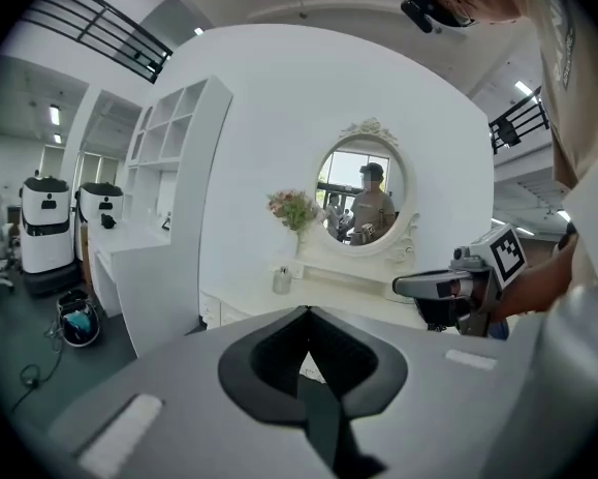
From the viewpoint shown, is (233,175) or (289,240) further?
(233,175)

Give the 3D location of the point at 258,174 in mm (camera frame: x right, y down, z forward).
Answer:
(-240, -383, 866)

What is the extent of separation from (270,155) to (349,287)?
2.743ft

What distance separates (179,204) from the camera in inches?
32.09

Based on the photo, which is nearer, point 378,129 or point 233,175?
point 378,129

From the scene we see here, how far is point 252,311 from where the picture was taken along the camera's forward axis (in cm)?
43.1

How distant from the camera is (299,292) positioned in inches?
23.45

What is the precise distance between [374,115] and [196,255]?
1.45 meters

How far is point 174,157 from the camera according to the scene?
0.76 meters

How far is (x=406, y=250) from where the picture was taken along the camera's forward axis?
670mm

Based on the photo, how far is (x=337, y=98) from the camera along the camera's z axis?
680 mm

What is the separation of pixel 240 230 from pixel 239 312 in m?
0.59

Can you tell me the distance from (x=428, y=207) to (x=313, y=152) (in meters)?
0.65

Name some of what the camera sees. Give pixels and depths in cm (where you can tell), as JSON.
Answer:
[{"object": "round mirror", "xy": [365, 195]}, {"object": "white wall", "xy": [274, 118], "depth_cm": 80.7}]

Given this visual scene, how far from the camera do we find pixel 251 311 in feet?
1.41

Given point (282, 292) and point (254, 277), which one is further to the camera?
point (254, 277)

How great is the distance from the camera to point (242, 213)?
3.021ft

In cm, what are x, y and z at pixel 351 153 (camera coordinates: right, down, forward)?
(27.6, -45.3, 73.1)
